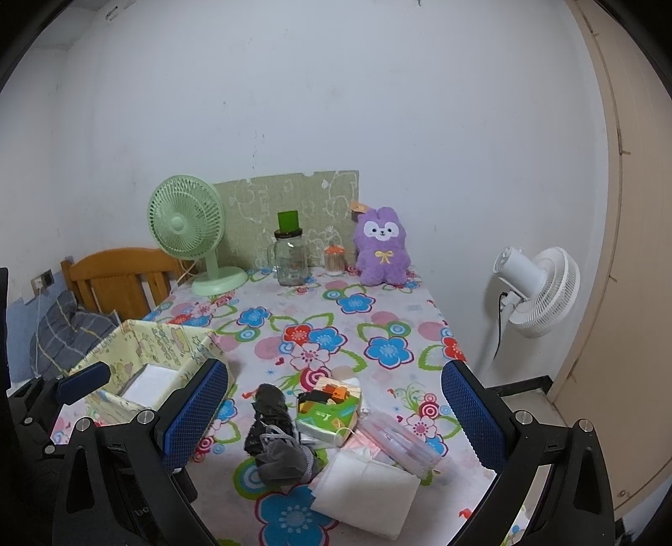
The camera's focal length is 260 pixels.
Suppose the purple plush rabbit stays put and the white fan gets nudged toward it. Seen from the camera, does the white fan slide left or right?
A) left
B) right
A
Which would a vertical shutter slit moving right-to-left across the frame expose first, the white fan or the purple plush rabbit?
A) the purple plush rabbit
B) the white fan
B
